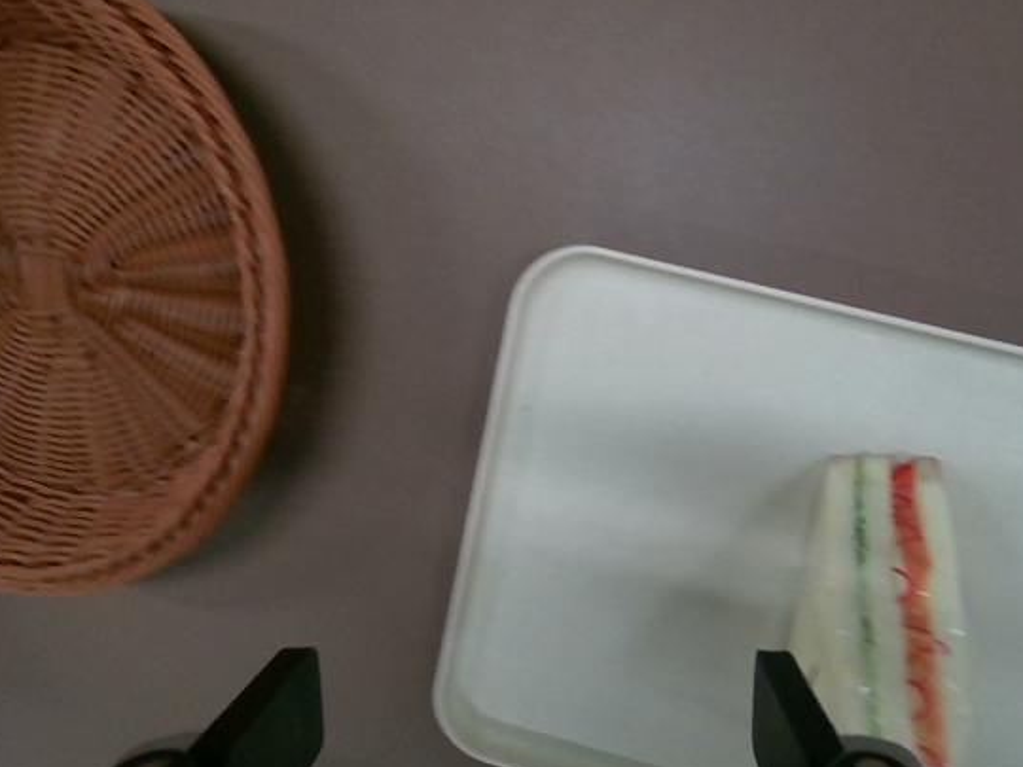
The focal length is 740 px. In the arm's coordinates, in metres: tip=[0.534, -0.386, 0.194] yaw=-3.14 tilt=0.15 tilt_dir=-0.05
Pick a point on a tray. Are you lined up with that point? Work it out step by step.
Tray: at (631, 531)
Where the gripper would land: (631, 472)
Gap right in the image ≈ 0.000 m
Gap up in the image ≈ -0.029 m
Image right, in the arm's axes = (cos(yaw), sin(yaw)) = (cos(-3.14), sin(-3.14)) = (-1.000, -0.002)
Image up, in the arm's axes = (-sin(yaw), cos(yaw)) = (0.002, -1.000)
Move = gap right · image right + gap up · image up = 0.000 · (-1.000, -0.002) + (-0.029) · (0.002, -1.000) = (0.000, 0.029) m
Goal = tip + move = (0.534, -0.386) + (0.000, 0.029) = (0.534, -0.357) m
Length of the move = √(0.000² + 0.029²) = 0.029 m
Lined up (within 0.02 m)? 0.029 ≥ 0.02, so no
